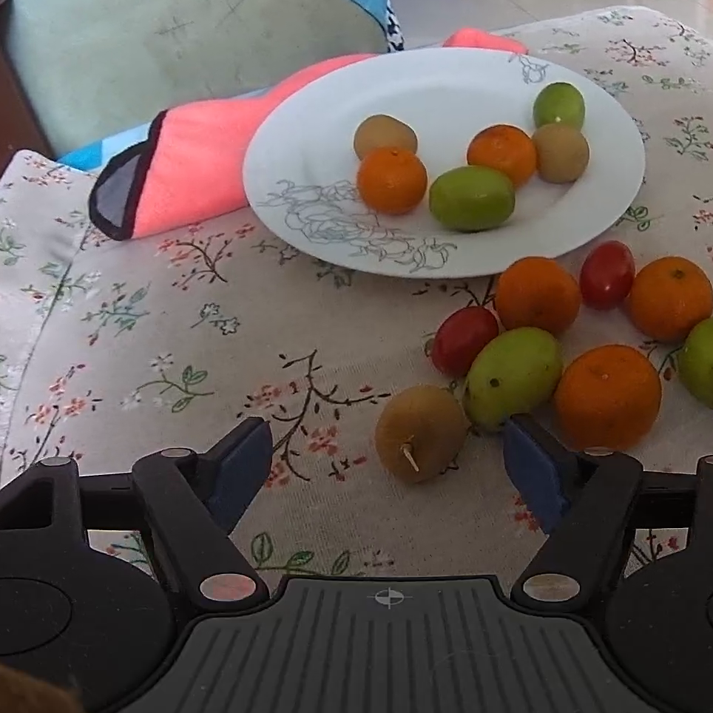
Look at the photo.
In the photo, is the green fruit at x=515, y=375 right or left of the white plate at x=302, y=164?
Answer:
right
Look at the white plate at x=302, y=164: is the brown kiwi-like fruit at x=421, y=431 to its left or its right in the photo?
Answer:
right
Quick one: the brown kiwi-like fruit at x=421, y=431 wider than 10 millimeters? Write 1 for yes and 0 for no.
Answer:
1
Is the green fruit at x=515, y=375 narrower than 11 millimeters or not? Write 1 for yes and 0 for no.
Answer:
0
